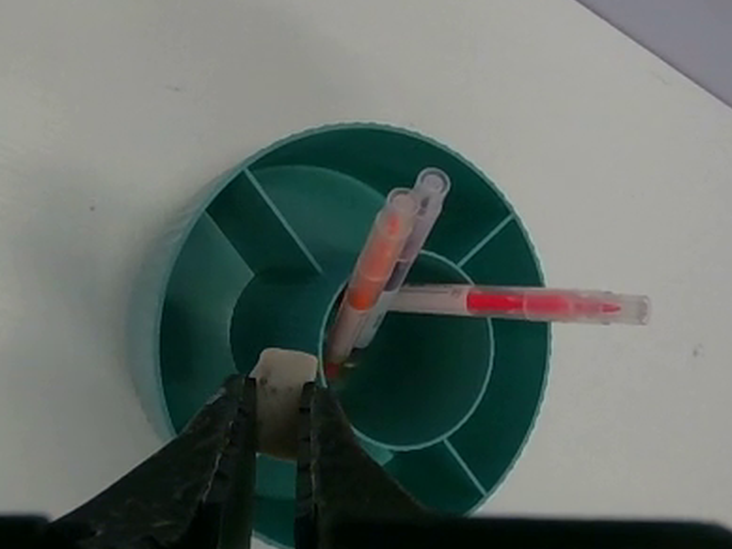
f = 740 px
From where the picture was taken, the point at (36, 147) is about 29.2cm away.
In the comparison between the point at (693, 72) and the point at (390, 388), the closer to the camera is the point at (390, 388).
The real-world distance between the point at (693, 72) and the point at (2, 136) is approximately 37.6cm.
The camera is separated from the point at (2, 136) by 28.7cm.
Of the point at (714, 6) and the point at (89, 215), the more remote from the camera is the point at (714, 6).
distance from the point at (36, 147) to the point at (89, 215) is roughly 3.4cm
